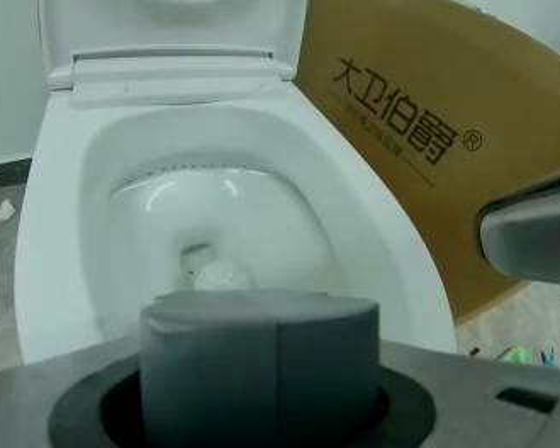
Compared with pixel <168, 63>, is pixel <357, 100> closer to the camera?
no
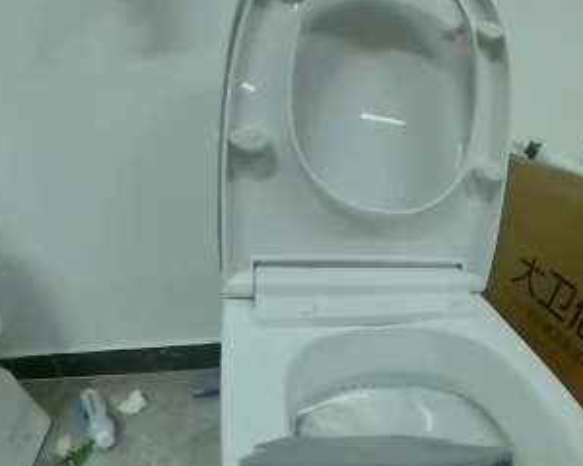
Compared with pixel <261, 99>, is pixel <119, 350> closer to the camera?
no
